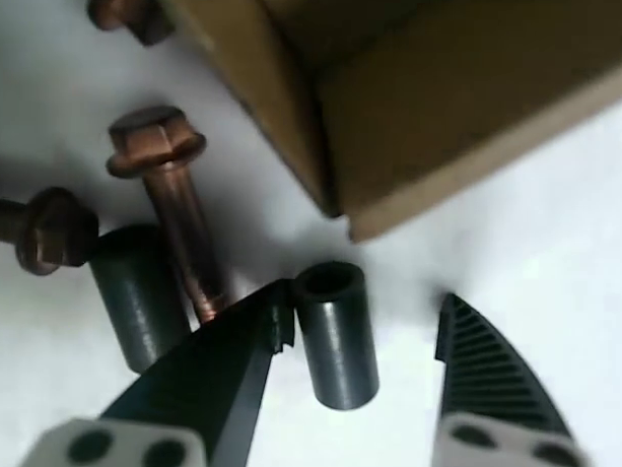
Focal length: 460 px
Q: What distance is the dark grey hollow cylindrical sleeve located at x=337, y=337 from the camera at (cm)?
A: Depth: 12.4 centimeters.
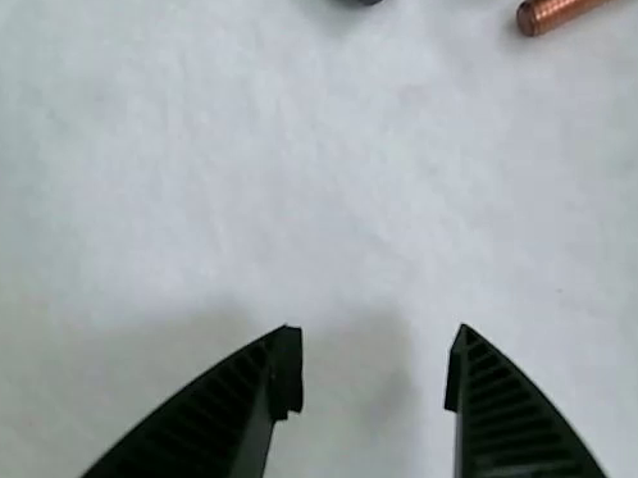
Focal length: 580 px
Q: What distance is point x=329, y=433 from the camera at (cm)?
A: Depth: 13.4 centimeters.
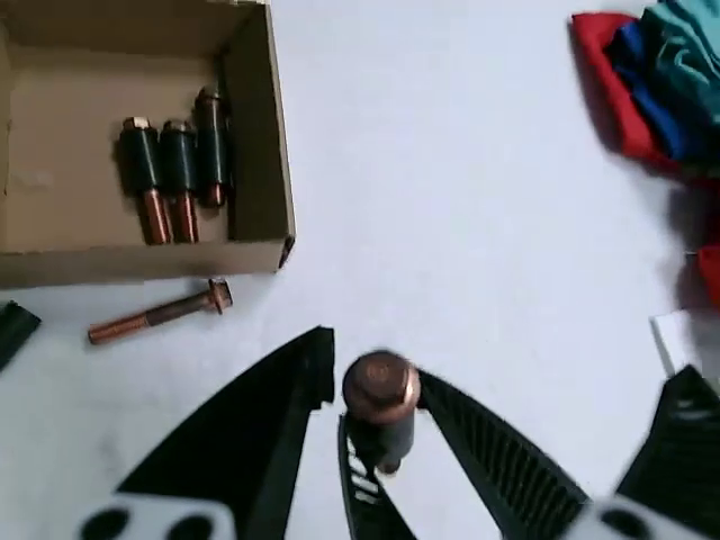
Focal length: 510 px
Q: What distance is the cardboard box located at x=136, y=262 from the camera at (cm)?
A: Depth: 26.1 centimeters.
